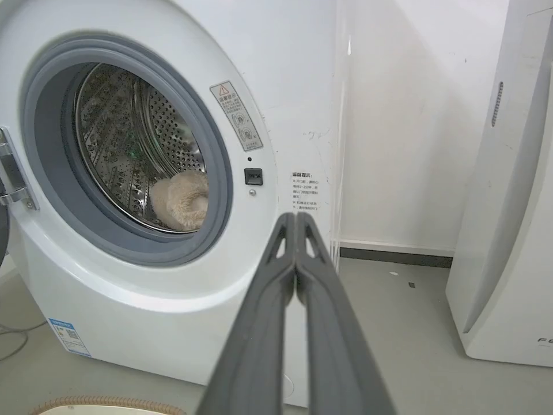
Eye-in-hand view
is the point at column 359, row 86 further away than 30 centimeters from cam Yes
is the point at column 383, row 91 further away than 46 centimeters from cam Yes
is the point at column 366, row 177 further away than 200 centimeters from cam No
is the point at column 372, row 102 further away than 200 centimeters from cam No
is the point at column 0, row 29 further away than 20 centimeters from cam Yes
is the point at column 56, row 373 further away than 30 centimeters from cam Yes
